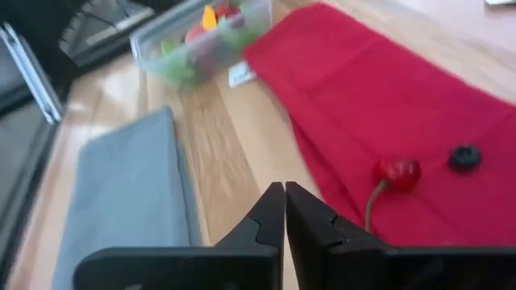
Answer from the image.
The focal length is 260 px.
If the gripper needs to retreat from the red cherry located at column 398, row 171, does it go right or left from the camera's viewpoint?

left

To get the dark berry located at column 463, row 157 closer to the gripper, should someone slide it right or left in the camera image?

left

